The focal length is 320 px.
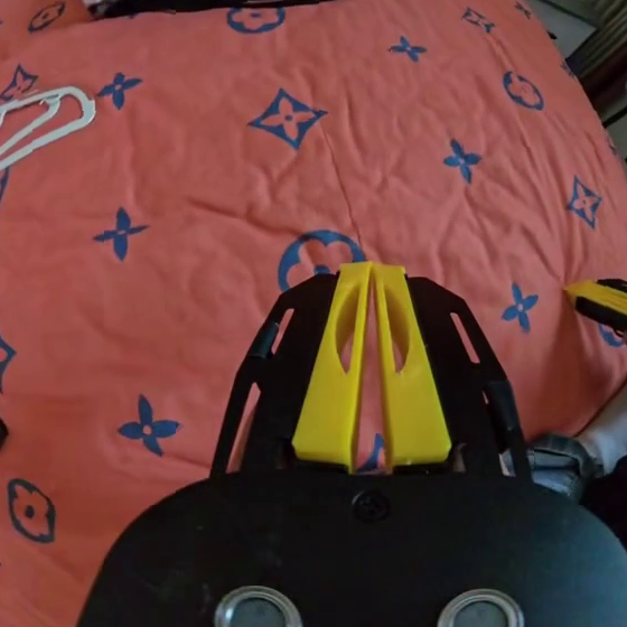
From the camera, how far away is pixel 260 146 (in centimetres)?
23.6

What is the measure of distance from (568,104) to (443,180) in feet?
0.966

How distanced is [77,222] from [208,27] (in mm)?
243

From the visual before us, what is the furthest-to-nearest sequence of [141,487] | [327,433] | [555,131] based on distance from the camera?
[555,131] > [141,487] > [327,433]

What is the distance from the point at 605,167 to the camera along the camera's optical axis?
274 mm

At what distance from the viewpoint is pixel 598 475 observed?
201 mm

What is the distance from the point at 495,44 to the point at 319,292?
1.520ft

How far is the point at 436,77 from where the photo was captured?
0.851 feet

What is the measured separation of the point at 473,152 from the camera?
252 millimetres

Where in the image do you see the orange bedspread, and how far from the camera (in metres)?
[289,188], 0.235 metres

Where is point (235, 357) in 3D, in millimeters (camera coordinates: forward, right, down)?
(219, -54, 31)

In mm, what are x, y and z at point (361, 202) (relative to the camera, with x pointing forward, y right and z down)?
(238, 37, -88)

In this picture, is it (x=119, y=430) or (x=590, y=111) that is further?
(x=590, y=111)

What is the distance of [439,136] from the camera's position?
25.1cm

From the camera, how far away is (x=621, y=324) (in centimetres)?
18.2

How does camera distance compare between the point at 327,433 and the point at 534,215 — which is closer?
the point at 327,433

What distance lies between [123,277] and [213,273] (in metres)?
0.071

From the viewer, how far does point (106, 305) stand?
21.3 cm
